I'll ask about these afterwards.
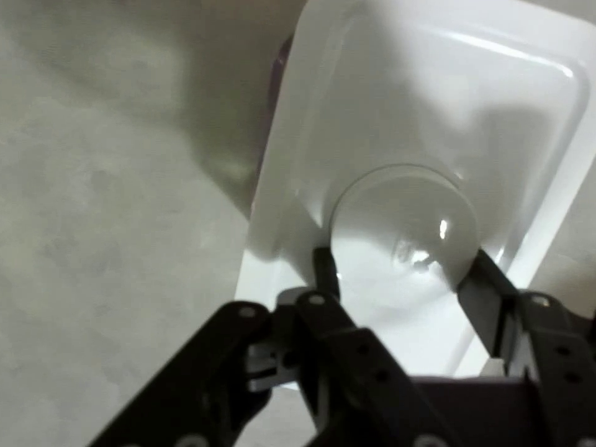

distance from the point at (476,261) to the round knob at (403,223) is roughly 2.8 cm
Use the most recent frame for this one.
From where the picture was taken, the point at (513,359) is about 12.1 cm away.
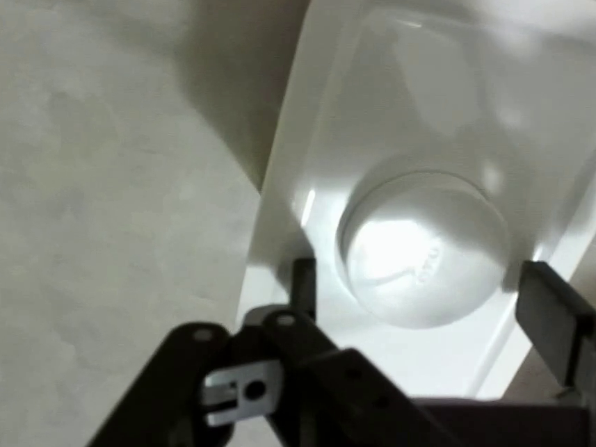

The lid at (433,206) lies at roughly 15.1 cm from the camera.
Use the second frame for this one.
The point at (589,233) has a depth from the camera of 15.8 cm.
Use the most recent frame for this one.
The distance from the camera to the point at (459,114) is 14.9 cm.
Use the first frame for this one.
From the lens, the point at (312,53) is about 14.6 cm away.
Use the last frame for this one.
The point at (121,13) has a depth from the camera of 28.2 cm.
